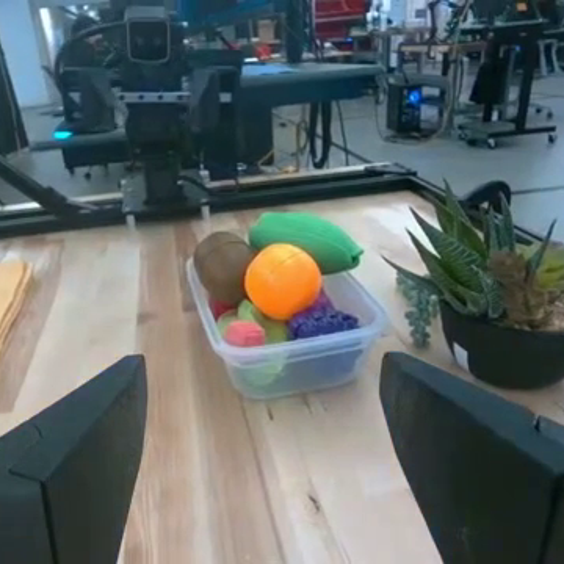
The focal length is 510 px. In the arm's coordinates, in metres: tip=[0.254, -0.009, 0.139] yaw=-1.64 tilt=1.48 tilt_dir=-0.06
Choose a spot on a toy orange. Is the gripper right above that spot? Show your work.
Toy orange: at (282, 273)
Spot straight below the gripper: below the picture
Offset right in the picture ≈ 0.029 m
Offset up in the picture ≈ 0.227 m
Picture right, in the arm's axes = (cos(yaw), sin(yaw)) = (cos(-1.64), sin(-1.64)) = (-0.069, -0.998)
Picture up, in the arm's axes = (-sin(yaw), cos(yaw)) = (0.998, -0.069)
Move = offset right * picture right + offset up * picture up = 0.029 * (-0.069, -0.998) + 0.227 * (0.998, -0.069) = (0.225, -0.045) m
Target = tip + move = (0.254, -0.009) + (0.225, -0.045) = (0.479, -0.054) m
Distance to move = sqrt(0.225^2 + (-0.045)^2) = 0.229 m
Lined up (within 0.02 m)? 0.229 >= 0.02, so no
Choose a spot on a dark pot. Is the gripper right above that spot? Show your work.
Dark pot: at (519, 359)
Spot straight below the gripper: below the picture
Offset right in the picture ≈ 0.174 m
Offset up in the picture ≈ 0.177 m
Picture right, in the arm's axes = (cos(yaw), sin(yaw)) = (cos(-1.64), sin(-1.64)) = (-0.069, -0.998)
Picture up, in the arm's axes = (-sin(yaw), cos(yaw)) = (0.998, -0.069)
Move = offset right * picture right + offset up * picture up = 0.174 * (-0.069, -0.998) + 0.177 * (0.998, -0.069) = (0.165, -0.186) m
Target = tip + move = (0.254, -0.009) + (0.165, -0.186) = (0.419, -0.195) m
Distance to move = sqrt(0.165^2 + (-0.186)^2) = 0.249 m
Lined up (within 0.02 m)? 0.249 >= 0.02, so no
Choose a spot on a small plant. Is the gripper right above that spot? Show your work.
Small plant: at (502, 279)
Spot straight below the gripper: below the picture
Offset right in the picture ≈ 0.152 m
Offset up in the picture ≈ 0.178 m
Picture right, in the arm's axes = (cos(yaw), sin(yaw)) = (cos(-1.64), sin(-1.64)) = (-0.069, -0.998)
Picture up, in the arm's axes = (-sin(yaw), cos(yaw)) = (0.998, -0.069)
Move = offset right * picture right + offset up * picture up = 0.152 * (-0.069, -0.998) + 0.178 * (0.998, -0.069) = (0.167, -0.164) m
Target = tip + move = (0.254, -0.009) + (0.167, -0.164) = (0.421, -0.173) m
Distance to move = sqrt(0.167^2 + (-0.164)^2) = 0.234 m
Lined up (within 0.02 m)? 0.234 >= 0.02, so no
